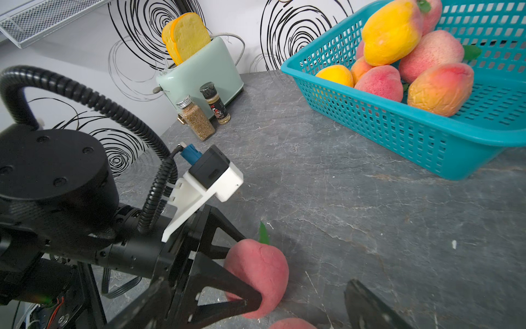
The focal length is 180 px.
Is the gripper going to be short of the turquoise basket @ (x=384, y=122) even after moving 2.8 inches in the direction it points?
Yes.
Does the end effector need a leftward or rightward shift to align with the turquoise basket @ (x=384, y=122)? Tell me briefly.
right
To have my jaws aim straight at the turquoise basket @ (x=384, y=122), which way in my camera view: up or down? Tell me briefly.
Shift up, then it points at the turquoise basket @ (x=384, y=122).
